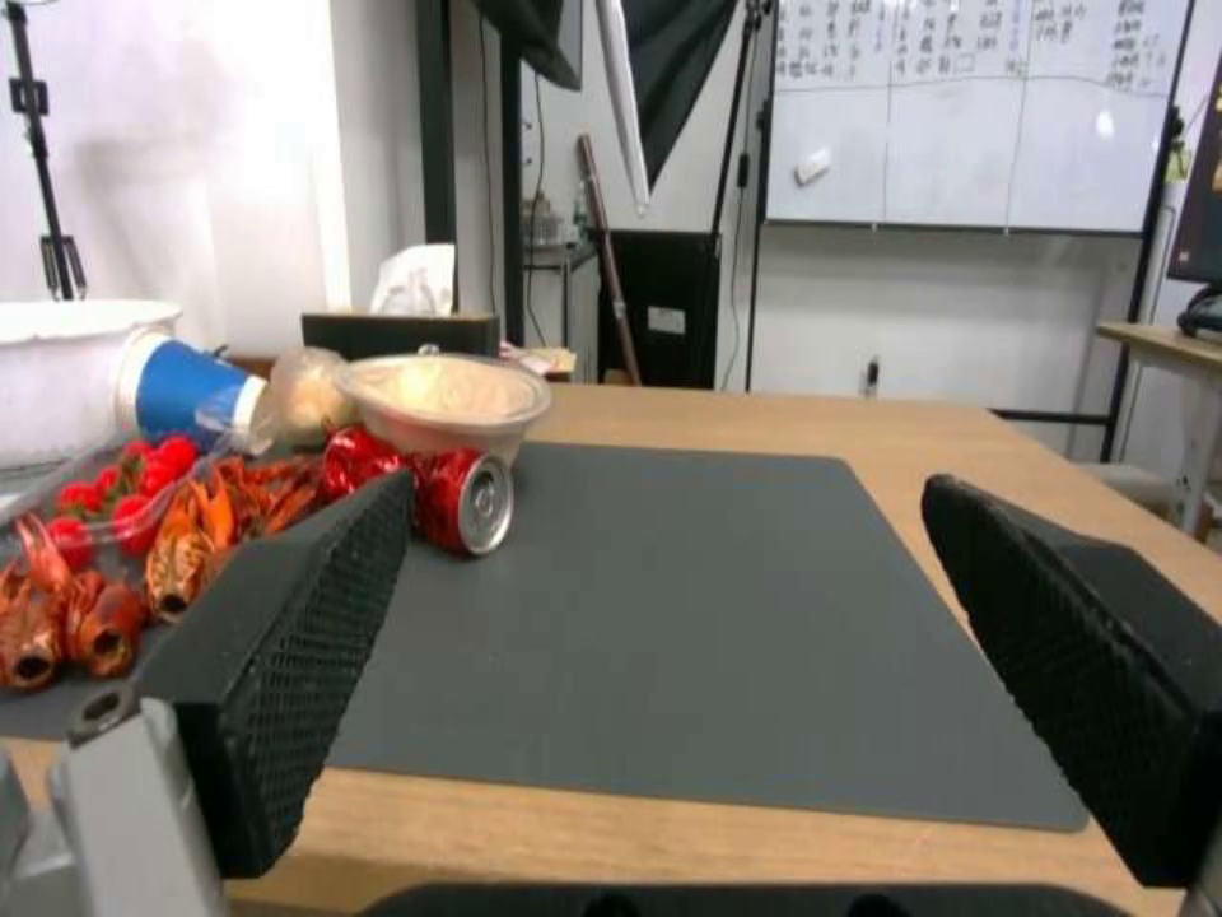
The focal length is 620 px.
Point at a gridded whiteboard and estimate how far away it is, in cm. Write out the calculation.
Position in the image: (968, 115)
Opposite edges: (773, 109), (1164, 117)
Size in pixels = √((1164 − 773)² + (117 − 109)²) = 391 px
Real size ≈ 142.0 cm
Distance = focal length × real size ÷ size in pixels = 620 × 142.0 ÷ 391 = 225.2 cm
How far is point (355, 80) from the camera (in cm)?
82.4
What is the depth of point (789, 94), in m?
2.377
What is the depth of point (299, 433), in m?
0.568
